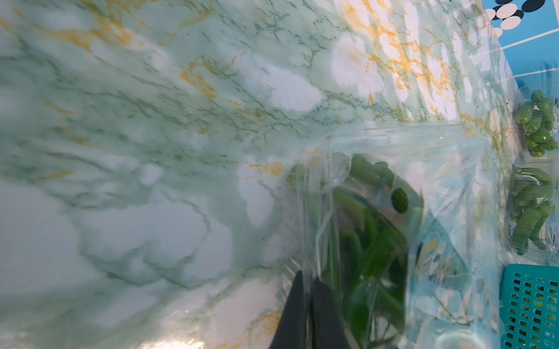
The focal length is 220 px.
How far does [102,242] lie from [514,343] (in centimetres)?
49.5

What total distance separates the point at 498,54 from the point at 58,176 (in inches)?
21.69

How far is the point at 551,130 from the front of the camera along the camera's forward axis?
0.342m

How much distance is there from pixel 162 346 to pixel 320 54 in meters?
0.172

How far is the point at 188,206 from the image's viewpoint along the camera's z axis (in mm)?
113

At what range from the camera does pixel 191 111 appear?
11.0cm

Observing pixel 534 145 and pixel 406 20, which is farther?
pixel 534 145

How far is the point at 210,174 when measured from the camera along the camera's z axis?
0.116m

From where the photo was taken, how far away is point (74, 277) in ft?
0.315

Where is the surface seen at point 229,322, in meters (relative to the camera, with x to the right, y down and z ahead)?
(-0.025, 0.072, 0.126)

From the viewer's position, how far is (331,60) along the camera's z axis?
0.151 meters

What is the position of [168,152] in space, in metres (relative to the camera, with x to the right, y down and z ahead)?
(-0.050, -0.010, 0.107)

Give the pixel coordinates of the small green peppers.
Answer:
(364, 237)

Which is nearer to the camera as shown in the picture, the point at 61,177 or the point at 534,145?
the point at 61,177

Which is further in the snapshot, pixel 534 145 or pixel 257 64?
pixel 534 145

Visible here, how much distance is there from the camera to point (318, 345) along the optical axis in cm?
6.4

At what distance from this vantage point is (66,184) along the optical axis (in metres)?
0.093

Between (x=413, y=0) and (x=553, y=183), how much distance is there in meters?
0.416
